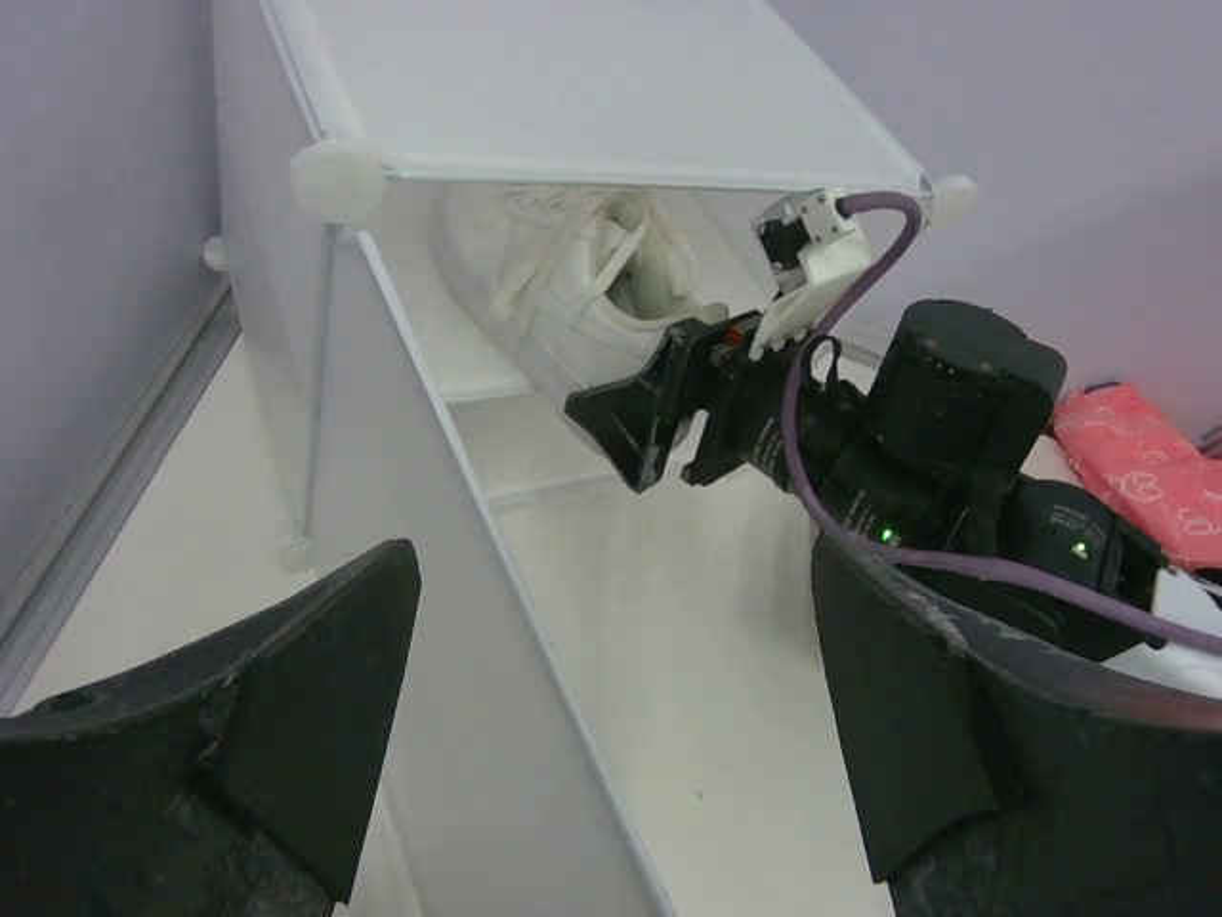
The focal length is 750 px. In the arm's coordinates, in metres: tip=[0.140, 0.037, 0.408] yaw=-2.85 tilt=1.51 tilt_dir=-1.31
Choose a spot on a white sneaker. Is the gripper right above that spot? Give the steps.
White sneaker: at (575, 277)
Going straight down, the gripper lands at: (384, 846)
Gap right in the picture: about 0.034 m
Gap up in the picture: about 0.260 m
Picture right, in the arm's axes = (cos(yaw), sin(yaw)) = (cos(-2.85), sin(-2.85)) = (-0.958, -0.287)
Picture up, in the arm's axes = (-sin(yaw), cos(yaw)) = (0.287, -0.958)
Move = gap right * picture right + gap up * picture up = 0.034 * (-0.958, -0.287) + 0.260 * (0.287, -0.958) = (0.042, -0.259) m
New position = tip + move = (0.140, 0.037) + (0.042, -0.259) = (0.182, -0.222) m
Distance to move = sqrt(0.042^2 + (-0.259)^2) = 0.262 m
Lined up (within 0.02 m)? 0.262 >= 0.02, so no
